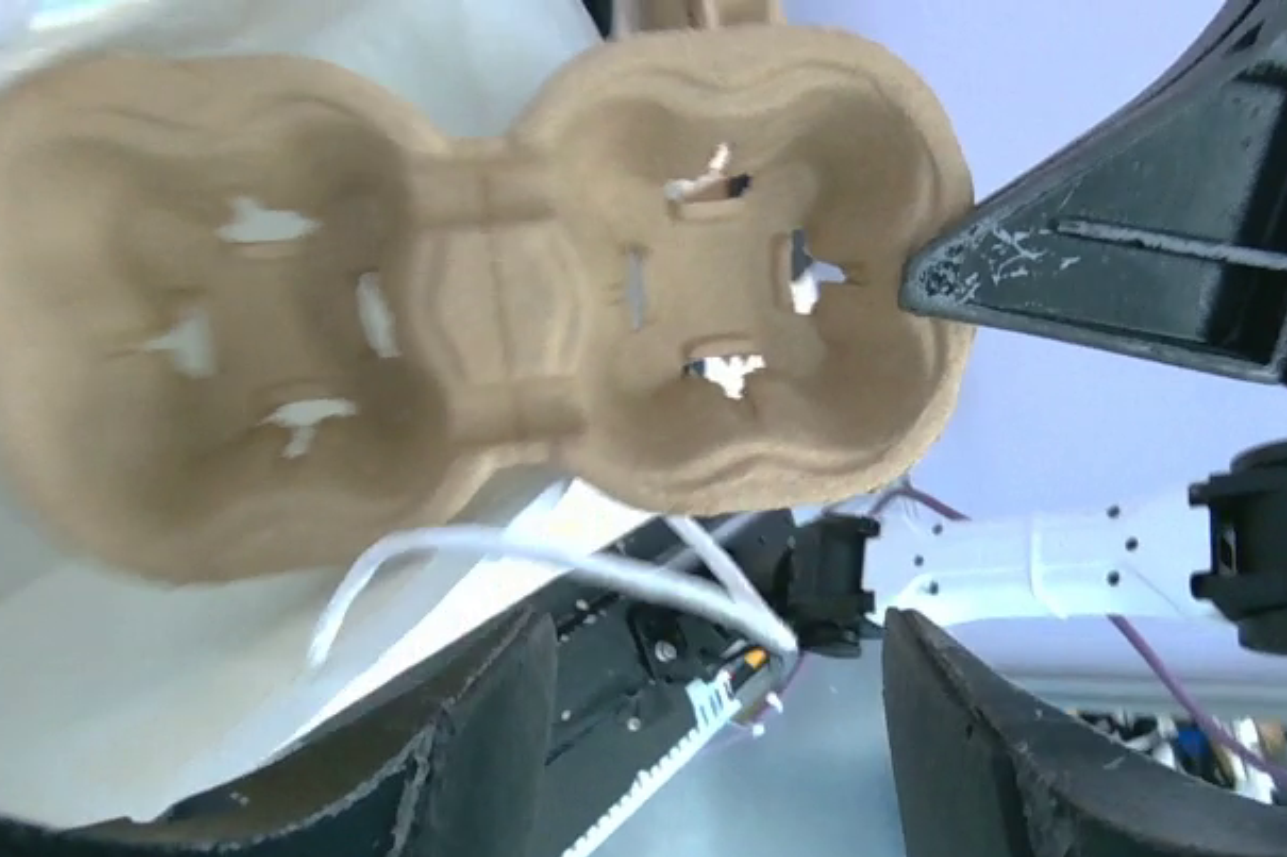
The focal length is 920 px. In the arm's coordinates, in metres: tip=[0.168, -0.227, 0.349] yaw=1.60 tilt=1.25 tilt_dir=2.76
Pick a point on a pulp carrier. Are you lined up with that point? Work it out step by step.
Pulp carrier: at (439, 320)
Where the gripper would land if lowered straight down: (57, 659)
Gap right in the image: about -0.013 m, after correcting for the viewing angle (in raw pixels, the point is right of the landing spot)
Gap up in the image: about 0.066 m
Image right, in the arm's axes = (cos(yaw), sin(yaw)) = (cos(1.60), sin(1.60)) = (-0.029, 1.000)
Image up, in the arm's axes = (-sin(yaw), cos(yaw)) = (-1.000, -0.029)
Move = gap right * image right + gap up * image up = -0.013 * (-0.029, 1.000) + 0.066 * (-1.000, -0.029) = (-0.066, -0.015) m
New position = tip + move = (0.168, -0.227) + (-0.066, -0.015) = (0.102, -0.242) m
Length of the move = sqrt((-0.066)^2 + (-0.015)^2) = 0.068 m
Lined up (within 0.02 m)? 0.068 >= 0.02, so no
